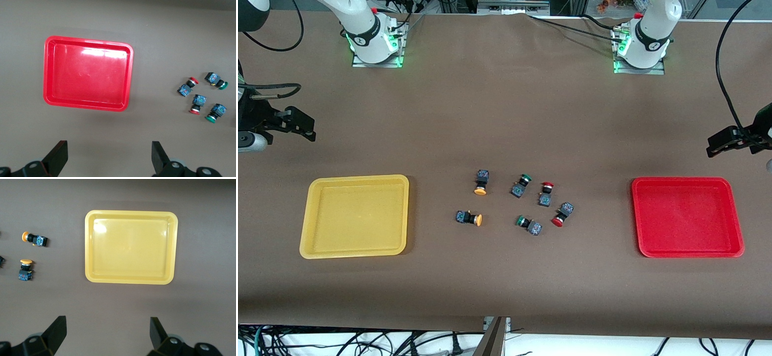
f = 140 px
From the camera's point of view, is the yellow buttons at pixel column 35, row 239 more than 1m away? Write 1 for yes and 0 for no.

0

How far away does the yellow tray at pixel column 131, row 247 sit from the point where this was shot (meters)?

approx. 0.550m

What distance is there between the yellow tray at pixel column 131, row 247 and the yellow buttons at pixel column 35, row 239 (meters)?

approx. 0.362m

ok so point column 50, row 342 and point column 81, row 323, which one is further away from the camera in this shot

point column 81, row 323

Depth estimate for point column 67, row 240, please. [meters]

approx. 0.555m

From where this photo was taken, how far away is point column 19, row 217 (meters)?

approx. 0.548m

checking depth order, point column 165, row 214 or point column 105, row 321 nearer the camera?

point column 165, row 214

